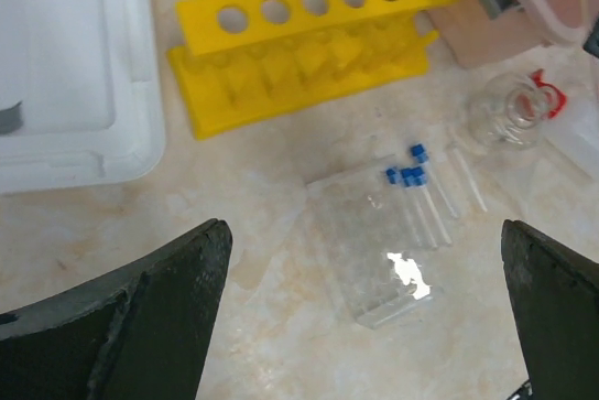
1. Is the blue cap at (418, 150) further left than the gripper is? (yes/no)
No
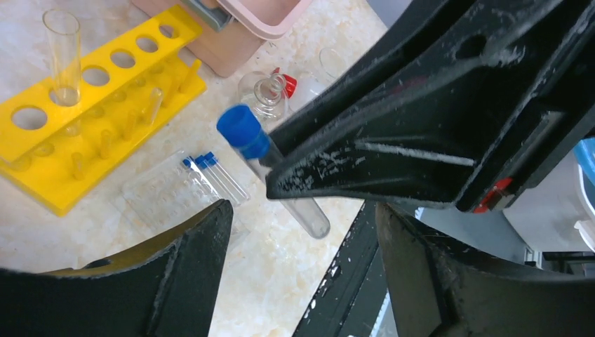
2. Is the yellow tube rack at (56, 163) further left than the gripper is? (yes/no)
Yes
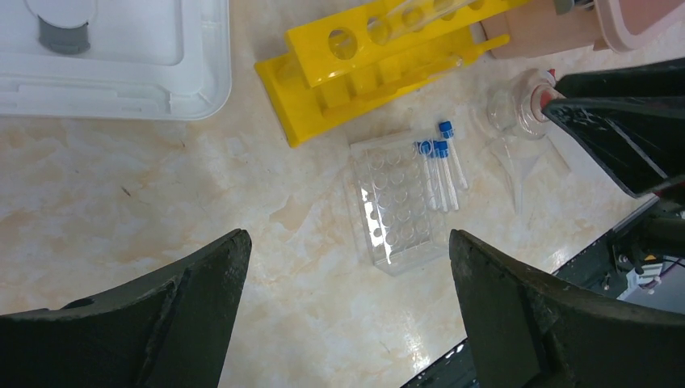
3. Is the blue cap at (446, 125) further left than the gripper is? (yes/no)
No
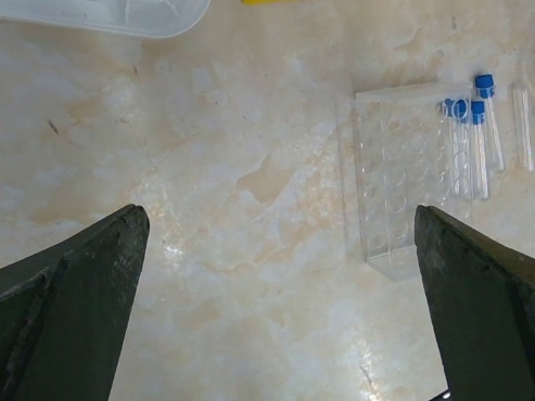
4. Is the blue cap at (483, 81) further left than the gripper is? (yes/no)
No
